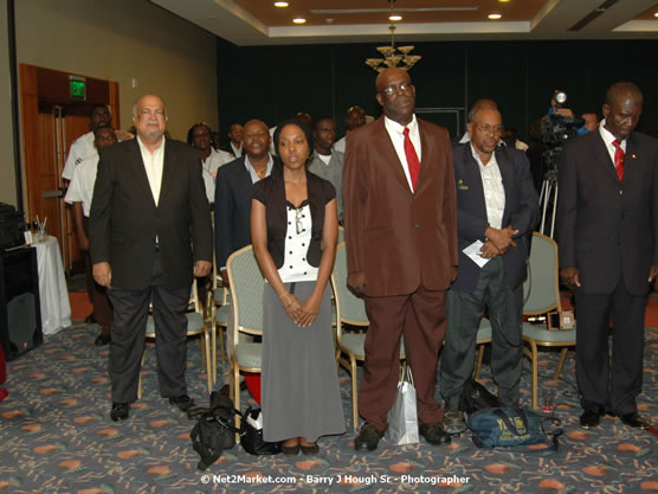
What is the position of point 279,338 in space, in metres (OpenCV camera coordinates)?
(-0.25, 0.46, 3.53)

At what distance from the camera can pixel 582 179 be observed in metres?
3.80

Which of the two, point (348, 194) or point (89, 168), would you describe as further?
point (89, 168)

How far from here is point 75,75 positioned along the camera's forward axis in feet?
28.7

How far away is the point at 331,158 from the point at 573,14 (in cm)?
694

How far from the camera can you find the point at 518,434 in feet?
12.1

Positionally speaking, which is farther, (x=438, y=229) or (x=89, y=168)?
(x=89, y=168)

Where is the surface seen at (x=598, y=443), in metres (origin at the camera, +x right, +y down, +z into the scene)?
(1.44, 1.05, 3.74)

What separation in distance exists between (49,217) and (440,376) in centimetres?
601

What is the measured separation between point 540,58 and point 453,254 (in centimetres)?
1224

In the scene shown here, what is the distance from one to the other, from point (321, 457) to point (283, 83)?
40.4 feet

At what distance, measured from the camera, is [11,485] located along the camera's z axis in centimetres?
338

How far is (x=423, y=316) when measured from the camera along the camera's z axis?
12.0 feet

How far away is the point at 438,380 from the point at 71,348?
118 inches

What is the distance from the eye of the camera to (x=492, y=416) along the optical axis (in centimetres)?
372

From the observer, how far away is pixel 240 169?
467 cm

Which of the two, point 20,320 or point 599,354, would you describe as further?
point 20,320

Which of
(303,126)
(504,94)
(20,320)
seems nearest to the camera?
(303,126)

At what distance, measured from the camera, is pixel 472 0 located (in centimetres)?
1107

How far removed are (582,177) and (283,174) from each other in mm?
1622

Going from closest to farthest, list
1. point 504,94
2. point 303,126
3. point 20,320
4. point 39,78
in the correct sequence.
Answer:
point 303,126 < point 20,320 < point 39,78 < point 504,94

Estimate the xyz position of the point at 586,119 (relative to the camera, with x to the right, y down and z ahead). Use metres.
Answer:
(2.45, -1.22, 6.67)

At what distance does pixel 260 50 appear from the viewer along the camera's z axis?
49.1ft
